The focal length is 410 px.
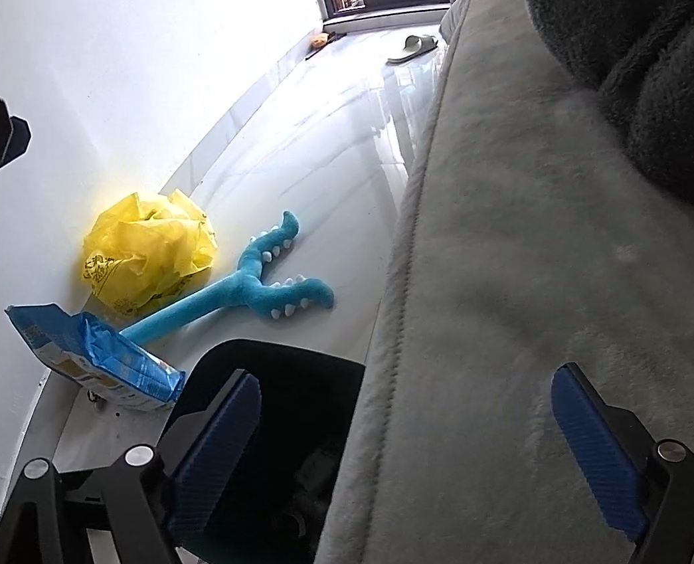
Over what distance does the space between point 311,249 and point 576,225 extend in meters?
0.729

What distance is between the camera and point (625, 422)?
0.245ft

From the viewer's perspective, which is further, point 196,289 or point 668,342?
point 196,289

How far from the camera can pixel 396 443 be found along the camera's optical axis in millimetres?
152

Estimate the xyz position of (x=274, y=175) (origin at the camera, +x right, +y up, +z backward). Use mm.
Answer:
(-210, 296, -1118)

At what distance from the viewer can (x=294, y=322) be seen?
77.2 centimetres

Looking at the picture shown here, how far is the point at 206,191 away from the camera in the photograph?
1181 mm

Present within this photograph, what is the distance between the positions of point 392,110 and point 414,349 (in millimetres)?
1149

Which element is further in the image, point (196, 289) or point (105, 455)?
point (196, 289)

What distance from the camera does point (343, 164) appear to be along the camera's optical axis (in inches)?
41.57

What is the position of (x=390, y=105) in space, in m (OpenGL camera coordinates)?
(0.126, 0.557, -1.200)

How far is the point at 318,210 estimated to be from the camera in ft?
3.141

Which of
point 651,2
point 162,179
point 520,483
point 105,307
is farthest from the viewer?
point 162,179

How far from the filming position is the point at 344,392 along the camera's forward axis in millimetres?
361

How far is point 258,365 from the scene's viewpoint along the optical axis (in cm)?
40.3

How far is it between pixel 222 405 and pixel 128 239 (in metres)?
0.893

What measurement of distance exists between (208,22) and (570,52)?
4.357 feet

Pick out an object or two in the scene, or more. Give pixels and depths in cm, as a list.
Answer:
- blue packet [93, 364]: 53.7 cm
- blue plush toy [245, 291]: 79.8 cm
- yellow plastic bag [151, 255]: 83.8 cm
